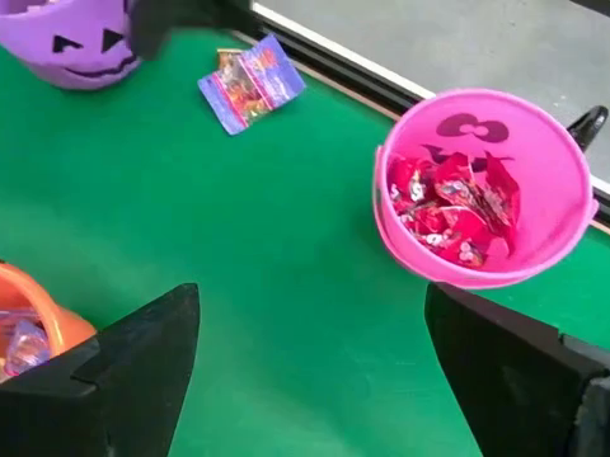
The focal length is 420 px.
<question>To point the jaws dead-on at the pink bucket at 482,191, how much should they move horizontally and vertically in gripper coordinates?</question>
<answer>right 6.7 in, down 1.6 in</answer>
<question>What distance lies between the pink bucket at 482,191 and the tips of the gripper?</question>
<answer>12.4 in</answer>
